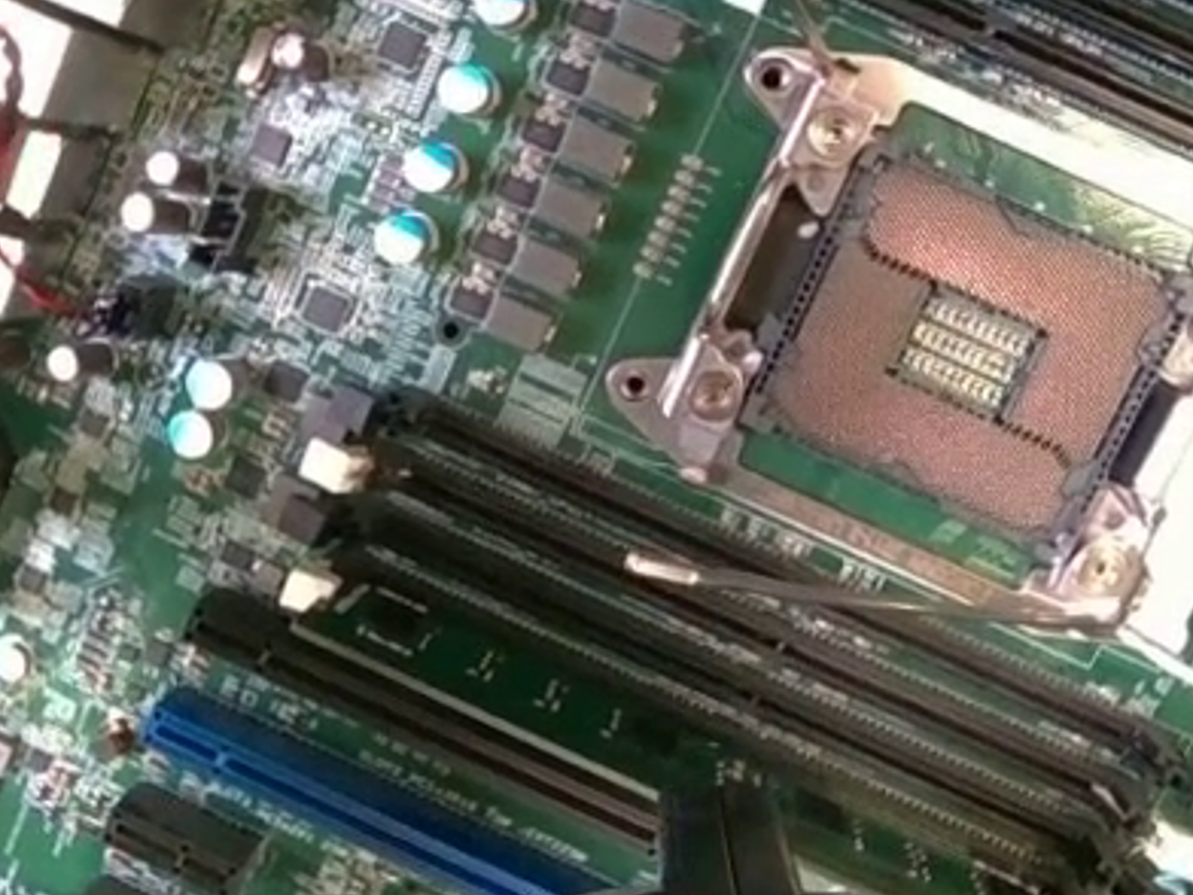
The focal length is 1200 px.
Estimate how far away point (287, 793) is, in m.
0.21
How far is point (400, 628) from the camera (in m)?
0.19
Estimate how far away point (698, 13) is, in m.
0.20
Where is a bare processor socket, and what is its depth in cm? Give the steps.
Location: (957, 336)
Opposite edges: (882, 564), (1072, 145)
Size in pixels = √((1072 − 882)² + (564 − 145)²) = 460 px
Physical size ≈ 7.6 cm
Depth = focal length × physical size ÷ size in pixels = 1200 × 7.6 ÷ 460 = 19.8 cm
